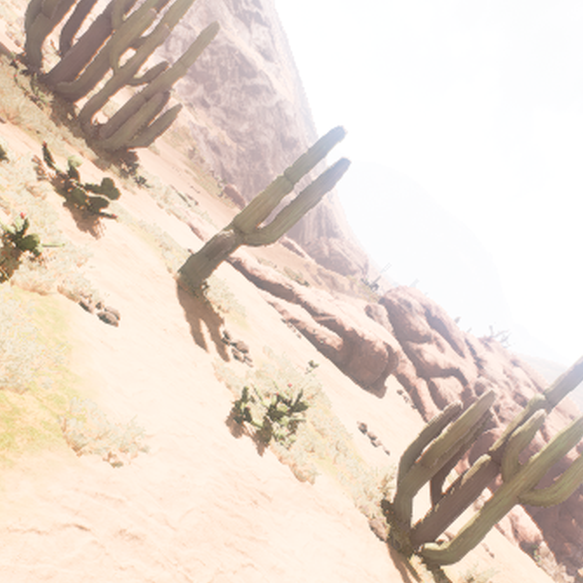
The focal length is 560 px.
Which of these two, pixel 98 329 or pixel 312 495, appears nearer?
pixel 98 329

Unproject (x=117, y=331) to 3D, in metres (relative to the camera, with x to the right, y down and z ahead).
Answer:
(-1.66, 0.42, 5.71)

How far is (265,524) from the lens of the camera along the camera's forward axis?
4574mm

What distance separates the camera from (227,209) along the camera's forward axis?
25.1 metres

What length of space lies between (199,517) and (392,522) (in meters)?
3.81

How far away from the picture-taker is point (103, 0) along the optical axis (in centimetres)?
3990

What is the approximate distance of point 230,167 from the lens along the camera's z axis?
43.0 m

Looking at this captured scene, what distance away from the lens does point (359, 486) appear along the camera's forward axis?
7.39 m

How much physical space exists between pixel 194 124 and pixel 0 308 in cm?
3615

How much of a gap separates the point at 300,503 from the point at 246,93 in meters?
45.2

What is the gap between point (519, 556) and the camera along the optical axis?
502 inches

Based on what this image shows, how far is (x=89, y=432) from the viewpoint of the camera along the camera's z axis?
12.6ft

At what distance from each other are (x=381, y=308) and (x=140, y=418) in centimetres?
1739

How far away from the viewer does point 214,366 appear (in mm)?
7132

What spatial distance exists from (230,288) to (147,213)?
7.19 feet

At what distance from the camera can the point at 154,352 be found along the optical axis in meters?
6.07

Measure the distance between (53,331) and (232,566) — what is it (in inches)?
93.1

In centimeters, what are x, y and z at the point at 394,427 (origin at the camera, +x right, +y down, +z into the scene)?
(269, 354, 1390)

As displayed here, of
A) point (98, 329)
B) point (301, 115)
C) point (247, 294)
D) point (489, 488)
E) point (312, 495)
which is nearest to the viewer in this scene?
point (98, 329)

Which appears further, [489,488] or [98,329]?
[489,488]

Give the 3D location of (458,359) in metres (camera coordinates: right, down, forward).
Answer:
(6.47, 2.65, 20.55)

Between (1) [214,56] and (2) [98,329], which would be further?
(1) [214,56]

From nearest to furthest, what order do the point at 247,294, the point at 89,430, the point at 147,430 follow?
the point at 89,430 < the point at 147,430 < the point at 247,294
